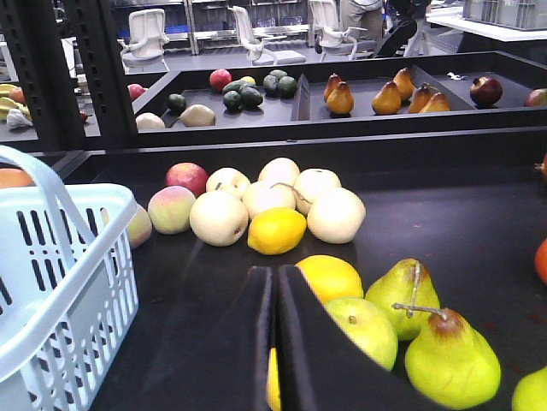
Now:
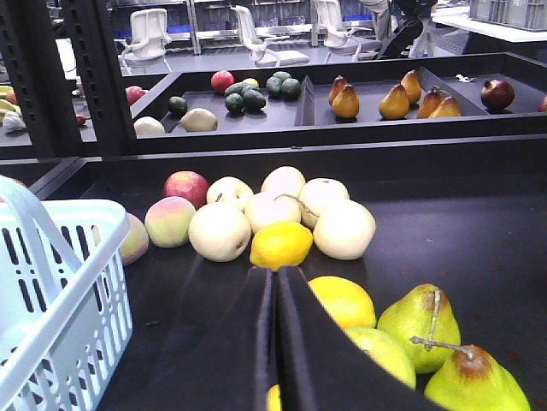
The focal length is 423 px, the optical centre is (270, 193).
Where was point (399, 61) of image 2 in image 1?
[392, 59]
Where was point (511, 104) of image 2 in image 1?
[499, 100]
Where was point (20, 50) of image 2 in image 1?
[27, 47]
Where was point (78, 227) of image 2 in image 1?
[88, 209]
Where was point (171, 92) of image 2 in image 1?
[170, 89]
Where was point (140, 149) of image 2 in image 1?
[142, 143]
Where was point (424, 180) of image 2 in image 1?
[413, 171]
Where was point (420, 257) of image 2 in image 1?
[408, 240]
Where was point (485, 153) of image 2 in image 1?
[472, 145]
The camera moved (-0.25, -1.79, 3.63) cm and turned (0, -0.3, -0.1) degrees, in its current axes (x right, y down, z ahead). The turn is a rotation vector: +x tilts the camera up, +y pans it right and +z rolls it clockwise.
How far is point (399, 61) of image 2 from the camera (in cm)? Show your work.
In image 1: (392, 59)
Lens distortion: small
Without the rotation = (392, 59) rotated by (0, 0.3, 0.1) degrees = (395, 59)
Parallax in x = 395 - 399 = -4 px, too small to triangulate
Depth: about 149.7 cm
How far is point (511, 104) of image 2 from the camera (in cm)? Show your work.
In image 1: (499, 100)
Lens distortion: small
Without the rotation = (499, 100) rotated by (0, 0.3, 0.1) degrees = (502, 100)
Parallax in x = 502 - 511 = -9 px, too small to triangulate
Depth: about 117.0 cm
